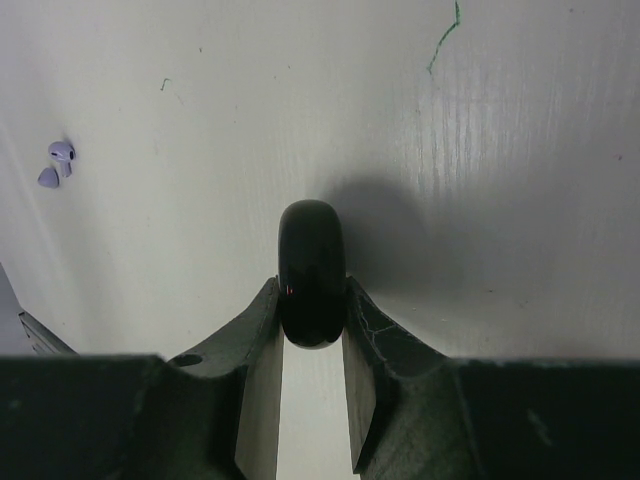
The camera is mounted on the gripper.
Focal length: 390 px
<question>How far into the scene is point (235, 37), counting from the camera? Reply in plain English.</question>
<answer>From the viewpoint of this photo, point (235, 37) is 14.7 cm away.</answer>
<question>How far into the scene is point (40, 122), counting from the camera? Reply in plain English.</question>
<answer>From the viewpoint of this photo, point (40, 122) is 30.0 cm away.</answer>
<question>How far into the scene is point (164, 187), counting from the camera? Reply in plain English.</question>
<answer>From the viewpoint of this photo, point (164, 187) is 21.8 cm away.</answer>
<question>How far into the scene is point (65, 112), counting from the camera? Reply in plain English.</question>
<answer>From the viewpoint of this photo, point (65, 112) is 26.6 cm away.</answer>
<question>How far into the scene is point (469, 367), counting from the camera? Reply in plain English.</question>
<answer>From the viewpoint of this photo, point (469, 367) is 3.7 cm away.</answer>
<question>How far into the scene is point (461, 125), counting from the camera? Reply in plain English.</question>
<answer>From the viewpoint of this photo, point (461, 125) is 10.7 cm away.</answer>
